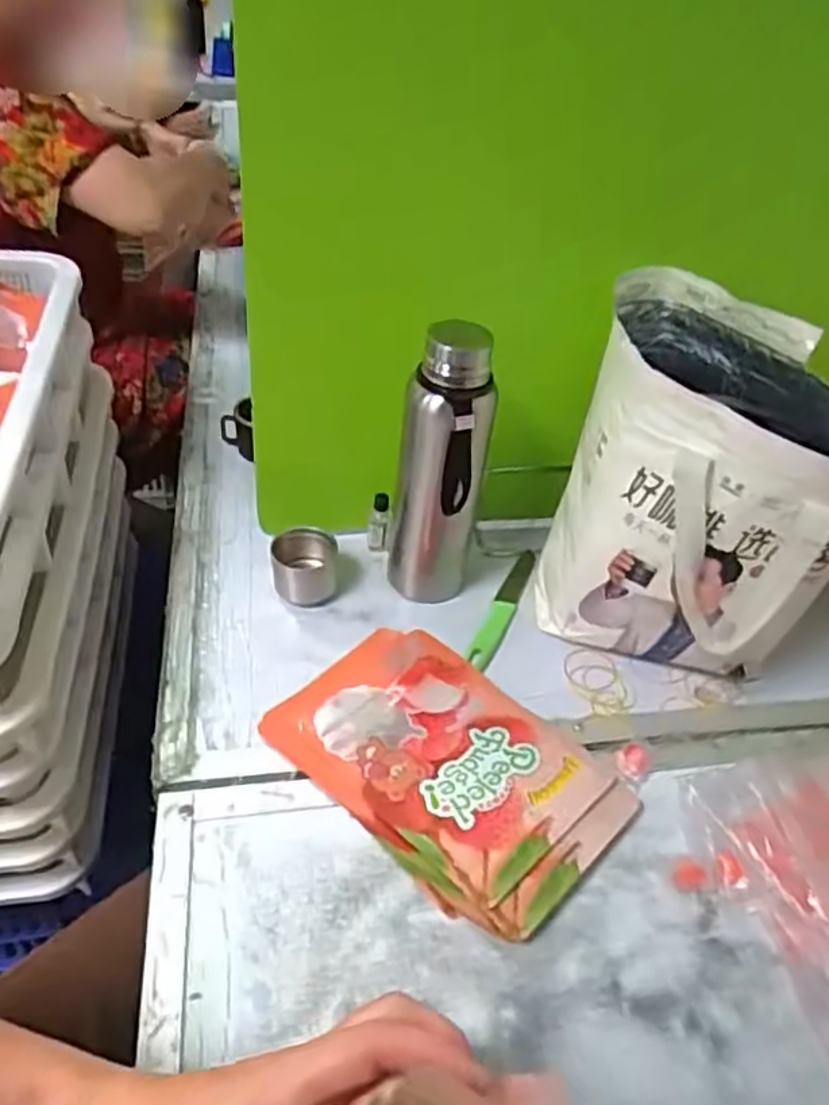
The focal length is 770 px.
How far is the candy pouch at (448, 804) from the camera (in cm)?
61.2
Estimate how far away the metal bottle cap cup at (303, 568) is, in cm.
74.2
